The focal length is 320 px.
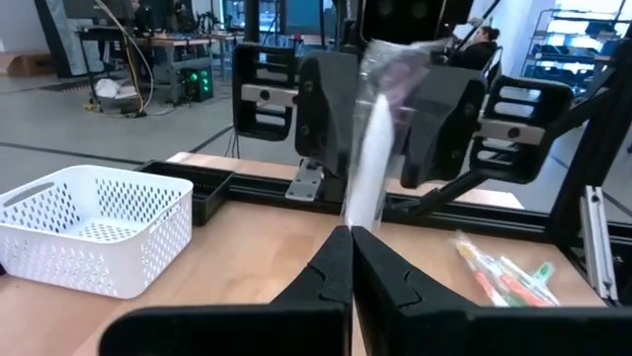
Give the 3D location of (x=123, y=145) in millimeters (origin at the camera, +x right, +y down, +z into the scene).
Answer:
(-1797, -323, 2928)

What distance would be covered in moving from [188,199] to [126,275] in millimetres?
114

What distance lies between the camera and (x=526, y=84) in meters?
0.17

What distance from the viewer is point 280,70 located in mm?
193

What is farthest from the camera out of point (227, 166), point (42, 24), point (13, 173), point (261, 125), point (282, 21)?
point (42, 24)

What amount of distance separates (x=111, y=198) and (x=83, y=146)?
300.9 cm

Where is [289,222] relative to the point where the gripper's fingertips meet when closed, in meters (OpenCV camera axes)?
(-0.056, 0.047, 0.395)

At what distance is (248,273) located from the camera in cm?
39.8

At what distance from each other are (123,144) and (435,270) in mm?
3236

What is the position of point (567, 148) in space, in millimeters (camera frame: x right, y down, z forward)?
(2745, -354, 3493)

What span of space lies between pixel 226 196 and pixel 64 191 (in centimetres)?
22.0

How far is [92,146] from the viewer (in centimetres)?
285.2

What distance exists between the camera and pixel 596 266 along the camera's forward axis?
0.42 meters

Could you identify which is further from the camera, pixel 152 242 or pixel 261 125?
pixel 152 242

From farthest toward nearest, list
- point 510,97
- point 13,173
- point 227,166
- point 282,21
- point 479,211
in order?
point 13,173 > point 282,21 > point 227,166 > point 479,211 > point 510,97

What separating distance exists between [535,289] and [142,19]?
4.63 m

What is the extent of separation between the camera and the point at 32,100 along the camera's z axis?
4039mm

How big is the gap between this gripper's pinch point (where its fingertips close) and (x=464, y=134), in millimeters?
96

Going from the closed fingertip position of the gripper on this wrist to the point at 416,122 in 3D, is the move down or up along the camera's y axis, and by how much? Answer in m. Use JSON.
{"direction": "up", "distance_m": 0.044}

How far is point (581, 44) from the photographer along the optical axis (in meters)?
4.42

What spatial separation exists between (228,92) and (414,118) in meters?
5.15

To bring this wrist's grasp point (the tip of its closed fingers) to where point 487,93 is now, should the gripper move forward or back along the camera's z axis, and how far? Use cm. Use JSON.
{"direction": "forward", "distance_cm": 5.9}

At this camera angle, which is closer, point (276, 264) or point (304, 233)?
point (276, 264)

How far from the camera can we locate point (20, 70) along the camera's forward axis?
4708mm

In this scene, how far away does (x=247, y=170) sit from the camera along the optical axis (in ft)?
2.19

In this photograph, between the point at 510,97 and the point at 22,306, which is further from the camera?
the point at 22,306

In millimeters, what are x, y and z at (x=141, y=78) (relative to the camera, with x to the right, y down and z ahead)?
(-2195, -1267, 3934)
